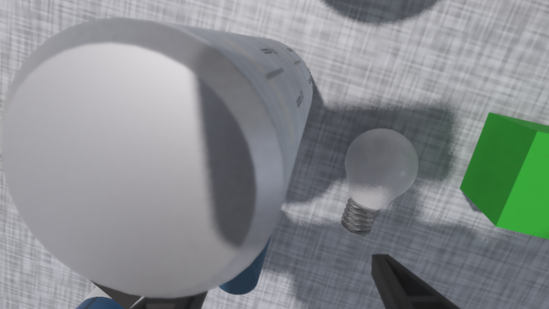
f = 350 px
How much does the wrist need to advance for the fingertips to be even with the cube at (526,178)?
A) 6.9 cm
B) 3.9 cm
B)

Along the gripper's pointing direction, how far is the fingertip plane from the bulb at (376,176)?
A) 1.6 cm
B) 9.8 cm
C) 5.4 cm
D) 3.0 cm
C)

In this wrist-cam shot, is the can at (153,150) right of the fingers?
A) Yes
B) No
B)

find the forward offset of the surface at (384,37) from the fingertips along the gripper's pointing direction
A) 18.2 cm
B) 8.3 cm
B)

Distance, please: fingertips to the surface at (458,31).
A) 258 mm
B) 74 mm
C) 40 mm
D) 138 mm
D)

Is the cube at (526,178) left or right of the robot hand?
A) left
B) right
B)

